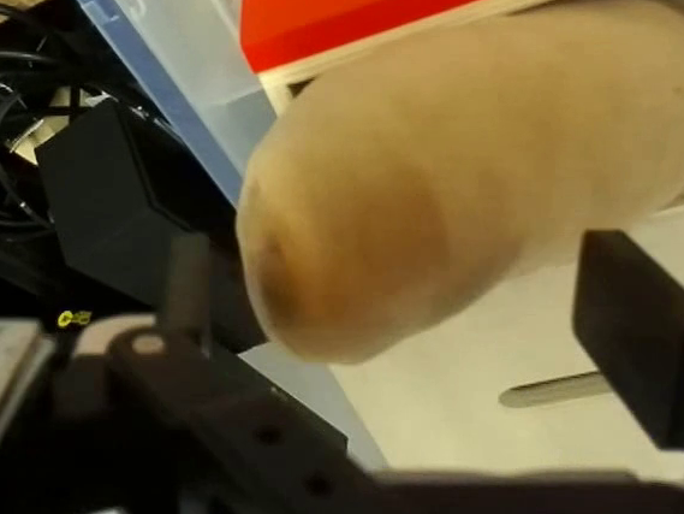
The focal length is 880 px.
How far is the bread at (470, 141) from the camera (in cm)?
18.2
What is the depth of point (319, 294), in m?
0.167
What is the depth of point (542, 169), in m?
0.174
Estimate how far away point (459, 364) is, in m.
0.255
